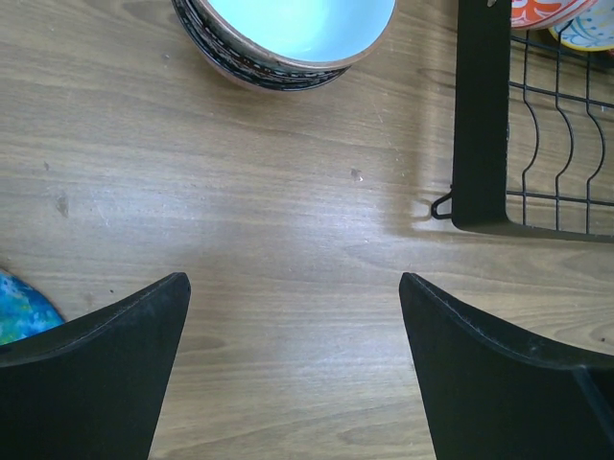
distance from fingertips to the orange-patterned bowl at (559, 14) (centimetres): 27.0
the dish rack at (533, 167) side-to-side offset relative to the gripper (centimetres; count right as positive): +20.8
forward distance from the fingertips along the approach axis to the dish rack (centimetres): 17.9
